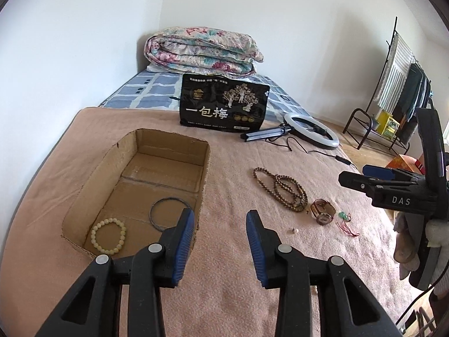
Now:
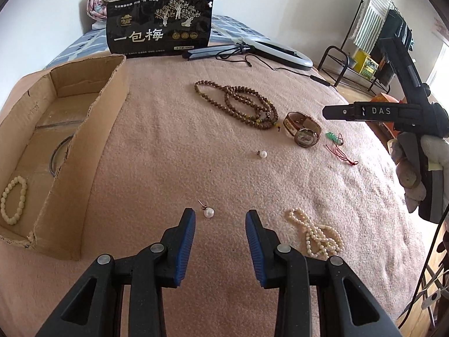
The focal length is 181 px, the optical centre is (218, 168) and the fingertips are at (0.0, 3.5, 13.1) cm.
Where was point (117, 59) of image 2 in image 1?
[202, 143]
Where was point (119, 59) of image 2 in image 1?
[204, 144]
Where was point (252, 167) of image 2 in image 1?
[288, 239]
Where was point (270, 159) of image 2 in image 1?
[299, 234]
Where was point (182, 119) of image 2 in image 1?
[247, 201]
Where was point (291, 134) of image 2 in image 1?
[315, 216]
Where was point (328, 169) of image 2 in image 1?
[336, 240]
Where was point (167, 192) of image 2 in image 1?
[241, 250]
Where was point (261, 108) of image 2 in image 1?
[297, 196]
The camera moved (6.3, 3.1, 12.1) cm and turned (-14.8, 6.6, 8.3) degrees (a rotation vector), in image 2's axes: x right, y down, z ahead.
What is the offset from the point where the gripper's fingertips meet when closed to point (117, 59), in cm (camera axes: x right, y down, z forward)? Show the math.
Match in image 1: (202, 143)
Lens distortion: too large to triangulate
Depth by eye ≈ 19.3 cm
Right of the camera ≈ -14.6 cm
Down from the camera ≈ -15.6 cm
From the fingertips = (right, down, depth) − fingertips = (-14.6, -15.6, 19.3) − (0.0, 3.5, 13.1) = (-14.6, -19.1, 6.2) cm
Between the fingers? no
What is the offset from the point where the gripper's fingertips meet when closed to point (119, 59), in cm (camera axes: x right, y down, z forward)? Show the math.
Match in image 1: (204, 144)
Lens distortion: too large to triangulate
Depth by eye ≈ 19.4 cm
Right of the camera ≈ -14.2 cm
Down from the camera ≈ -15.5 cm
From the fingertips = (right, down, depth) − fingertips = (-14.2, -15.5, 19.4) − (0.0, 3.5, 13.1) = (-14.2, -19.0, 6.3) cm
Between the fingers? no
